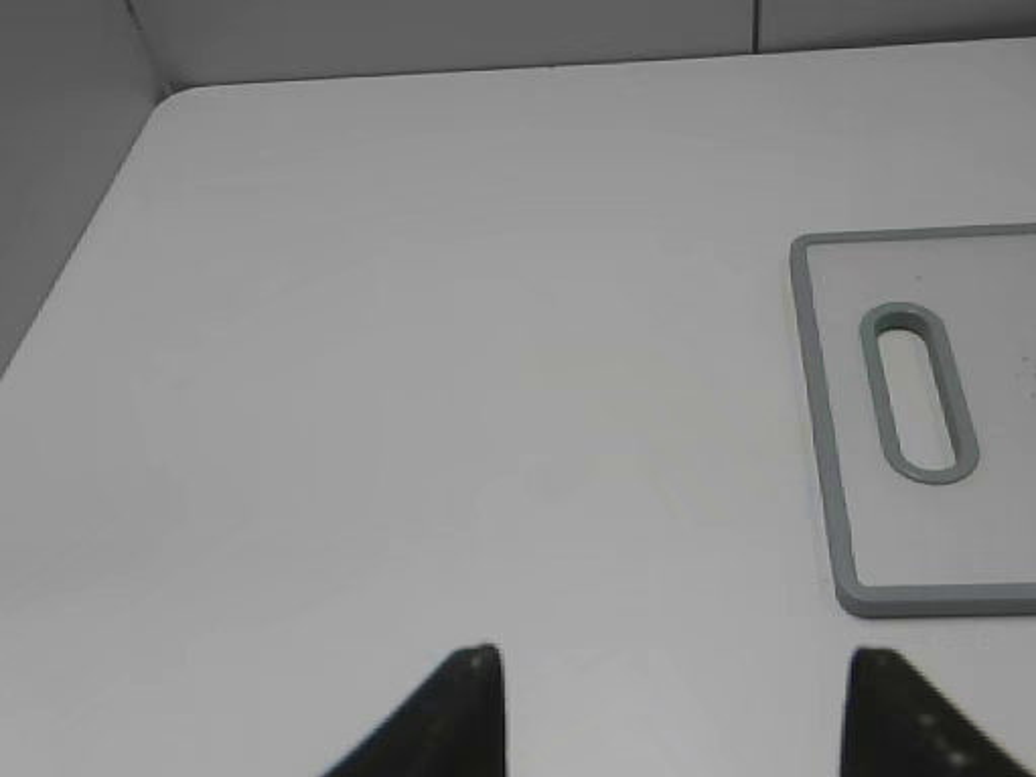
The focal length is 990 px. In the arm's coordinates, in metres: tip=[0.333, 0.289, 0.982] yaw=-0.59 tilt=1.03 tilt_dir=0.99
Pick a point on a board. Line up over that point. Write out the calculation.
Board: at (832, 447)
Going straight down, the gripper lands: below the picture
Gap right in the picture ~ 0.072 m
Gap up in the picture ~ 0.224 m
Picture right, in the arm's axes = (cos(yaw), sin(yaw)) = (cos(-0.59), sin(-0.59)) = (0.831, -0.556)
Picture up, in the arm's axes = (-sin(yaw), cos(yaw)) = (0.556, 0.831)
Move = gap right * picture right + gap up * picture up = 0.072 * (0.831, -0.556) + 0.224 * (0.556, 0.831) = (0.184, 0.146) m
Target = tip + move = (0.333, 0.289) + (0.184, 0.146) = (0.517, 0.435) m
Distance to move = sqrt(0.184**2 + 0.146**2) = 0.235 m
Lined up already (within 0.02 m)? 0.235 >= 0.02, so no
